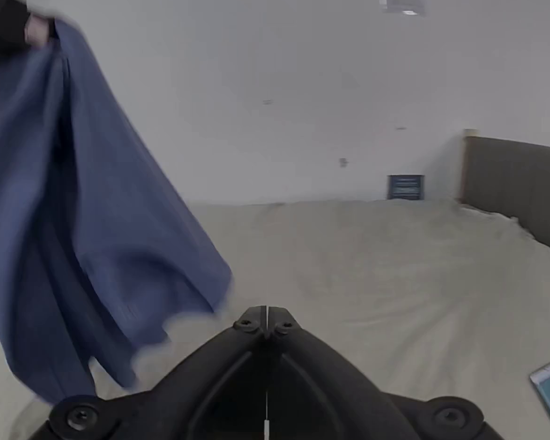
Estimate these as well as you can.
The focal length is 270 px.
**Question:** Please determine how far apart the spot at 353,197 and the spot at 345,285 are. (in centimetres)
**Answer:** Approx. 73.0 cm.

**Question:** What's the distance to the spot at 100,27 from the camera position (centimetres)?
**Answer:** Approx. 103.7 cm.

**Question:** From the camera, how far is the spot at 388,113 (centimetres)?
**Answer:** Approx. 105.9 cm.

